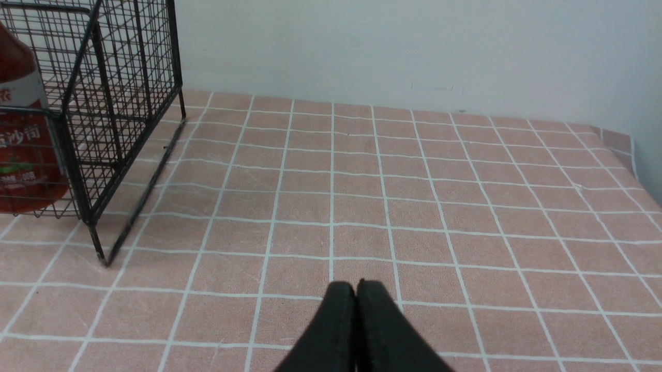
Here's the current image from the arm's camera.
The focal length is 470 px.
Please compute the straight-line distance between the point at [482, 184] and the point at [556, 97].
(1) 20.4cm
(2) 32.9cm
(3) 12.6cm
(1)
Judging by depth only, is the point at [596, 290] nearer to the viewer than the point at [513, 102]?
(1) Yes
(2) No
(1)
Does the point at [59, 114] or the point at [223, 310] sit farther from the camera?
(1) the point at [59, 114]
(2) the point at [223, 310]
(2)
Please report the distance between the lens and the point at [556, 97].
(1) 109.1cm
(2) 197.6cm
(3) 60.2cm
(3)
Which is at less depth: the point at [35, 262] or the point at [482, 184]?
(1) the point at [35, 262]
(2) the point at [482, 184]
(1)
